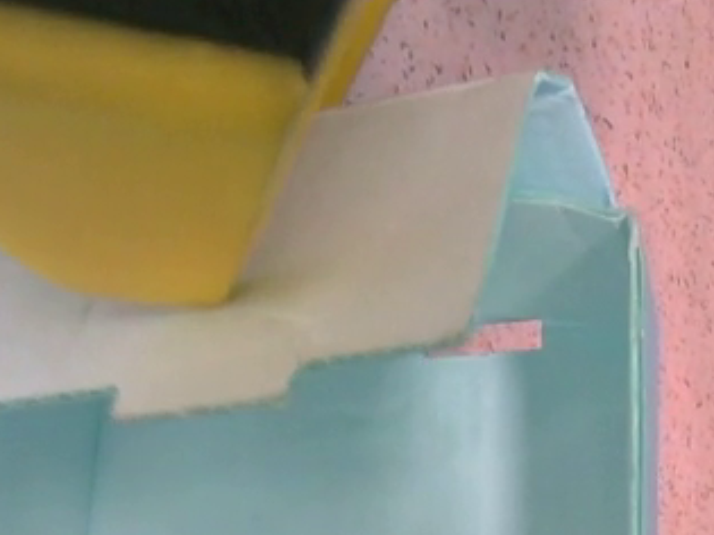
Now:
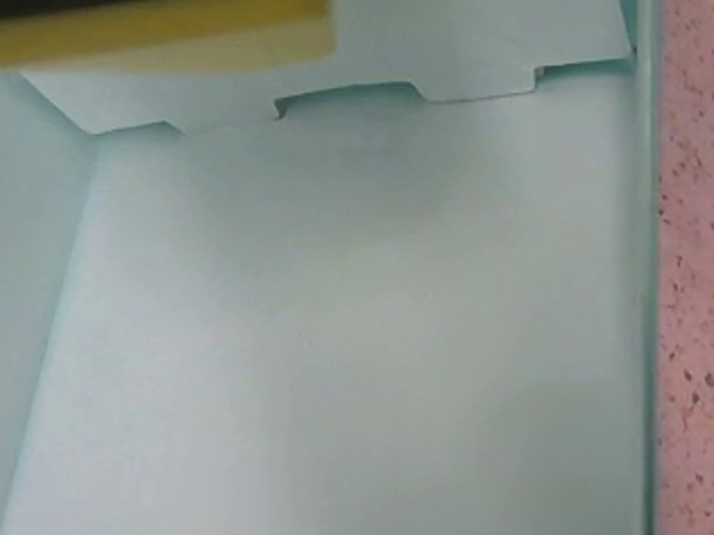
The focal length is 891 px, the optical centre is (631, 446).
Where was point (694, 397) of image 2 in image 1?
hidden
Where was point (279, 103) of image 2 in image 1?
moved
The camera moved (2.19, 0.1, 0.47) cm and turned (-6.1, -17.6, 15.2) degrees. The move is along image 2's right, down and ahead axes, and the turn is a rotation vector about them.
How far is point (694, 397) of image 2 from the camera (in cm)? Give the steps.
Same point in image 1: hidden, so can't triangulate
Estimated depth ~ 25.0 cm
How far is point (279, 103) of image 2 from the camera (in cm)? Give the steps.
Same point in image 1: it moved, so can't triangulate
Estimated depth ~ 17.8 cm
